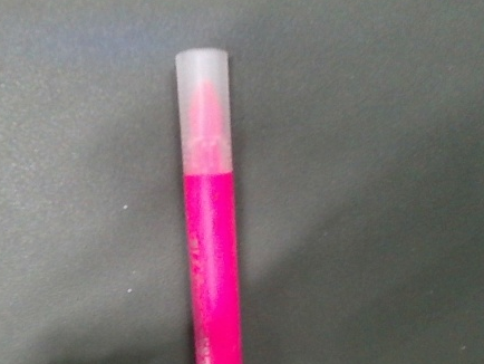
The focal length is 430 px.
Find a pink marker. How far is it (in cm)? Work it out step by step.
Location: (213, 302)
Edges: (187, 252), (237, 249)
Size in the image = √((237 − 187)² + (252 − 249)²) = 50 px
True size ≈ 1.6 cm
Depth = focal length × true size / size in the image = 430 × 1.6 / 50 = 13.8 cm
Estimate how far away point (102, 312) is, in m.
0.150
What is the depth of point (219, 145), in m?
0.129
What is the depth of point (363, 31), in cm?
13.5
